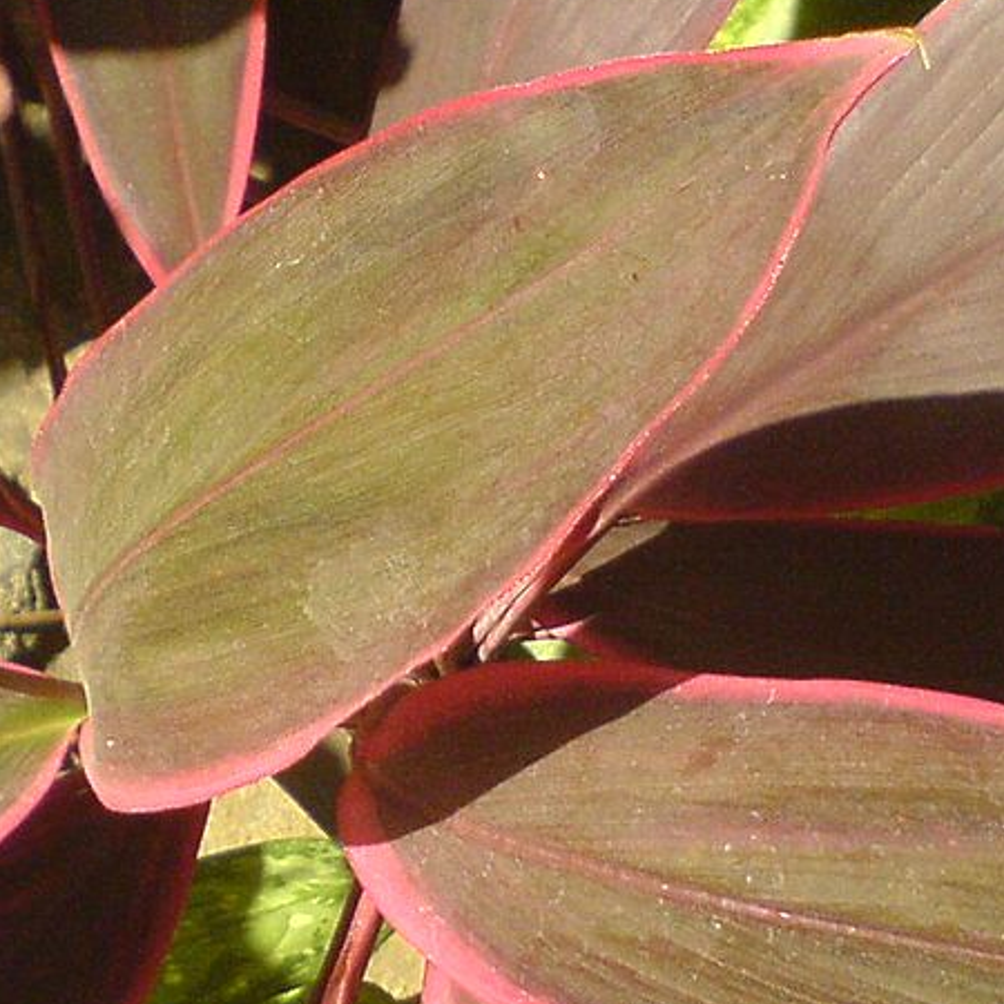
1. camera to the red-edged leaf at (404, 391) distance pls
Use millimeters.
Looks like 347 mm.
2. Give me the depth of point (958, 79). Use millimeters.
That's 438 mm.
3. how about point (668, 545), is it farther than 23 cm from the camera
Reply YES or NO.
YES
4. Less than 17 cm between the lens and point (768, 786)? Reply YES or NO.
NO
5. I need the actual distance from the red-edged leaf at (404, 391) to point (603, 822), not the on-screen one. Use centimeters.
~7.6 cm
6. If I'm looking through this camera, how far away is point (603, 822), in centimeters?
About 38.0 cm from the camera.
